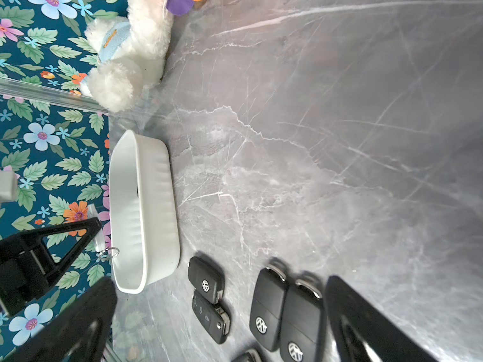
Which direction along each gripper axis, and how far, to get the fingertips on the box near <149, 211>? 0.091m left; 0.106m down; 0.188m forward
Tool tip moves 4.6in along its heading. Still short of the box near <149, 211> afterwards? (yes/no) Yes
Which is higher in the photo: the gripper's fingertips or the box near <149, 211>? The box near <149, 211>
